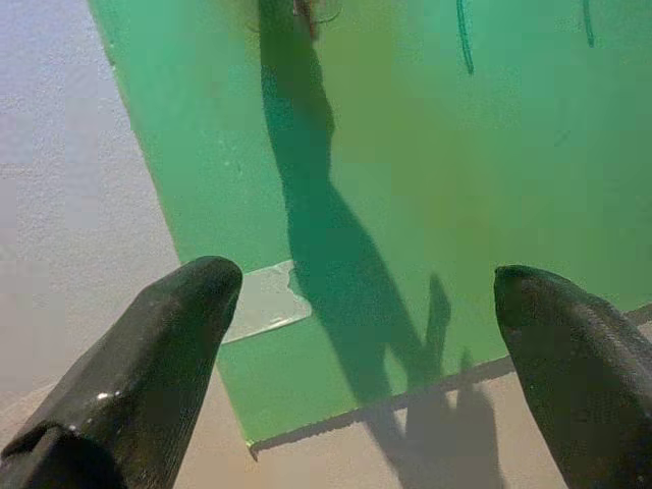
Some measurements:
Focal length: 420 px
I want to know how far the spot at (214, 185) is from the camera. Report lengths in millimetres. 238
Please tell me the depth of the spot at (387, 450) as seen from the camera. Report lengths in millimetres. 320
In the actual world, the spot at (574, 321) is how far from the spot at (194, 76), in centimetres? 20.8
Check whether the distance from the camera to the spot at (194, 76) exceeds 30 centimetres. Nope.
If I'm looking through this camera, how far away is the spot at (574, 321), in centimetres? 7.2
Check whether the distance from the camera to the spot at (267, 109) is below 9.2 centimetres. Nope.
